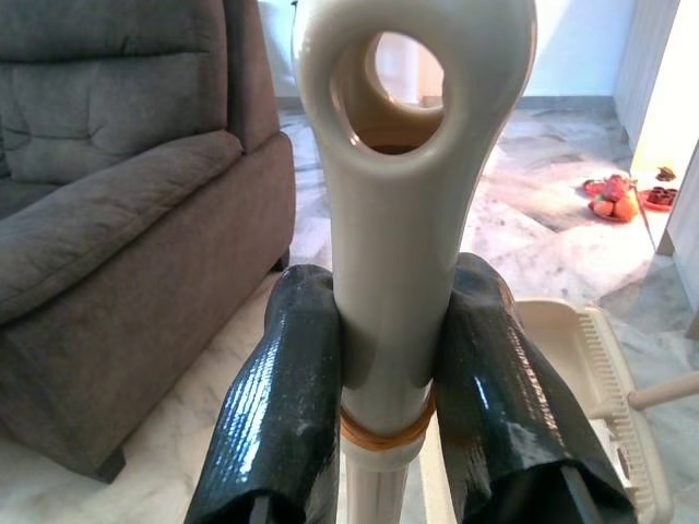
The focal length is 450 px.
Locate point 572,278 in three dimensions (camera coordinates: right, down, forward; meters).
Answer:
(0.651, 0.051, 1.307)

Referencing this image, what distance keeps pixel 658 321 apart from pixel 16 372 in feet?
4.619

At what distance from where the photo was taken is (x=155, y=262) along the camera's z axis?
0.866 meters

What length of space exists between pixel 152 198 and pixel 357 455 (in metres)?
0.862

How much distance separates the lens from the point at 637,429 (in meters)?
0.488

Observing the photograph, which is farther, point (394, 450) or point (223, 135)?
point (223, 135)

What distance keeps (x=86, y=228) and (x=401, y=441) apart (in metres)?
0.846

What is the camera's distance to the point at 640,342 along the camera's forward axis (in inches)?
42.47

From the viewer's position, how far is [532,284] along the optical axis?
1.307 m

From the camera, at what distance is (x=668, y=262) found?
131.4cm

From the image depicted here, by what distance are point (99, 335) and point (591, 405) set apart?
2.611 ft

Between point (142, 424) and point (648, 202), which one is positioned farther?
point (648, 202)

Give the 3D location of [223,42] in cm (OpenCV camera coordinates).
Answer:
(-29.7, -50.7, 101.9)

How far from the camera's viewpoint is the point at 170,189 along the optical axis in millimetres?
885

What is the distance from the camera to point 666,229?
131.7 cm

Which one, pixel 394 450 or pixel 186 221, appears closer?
pixel 394 450

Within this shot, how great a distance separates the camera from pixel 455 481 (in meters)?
0.068

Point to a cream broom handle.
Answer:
(400, 217)
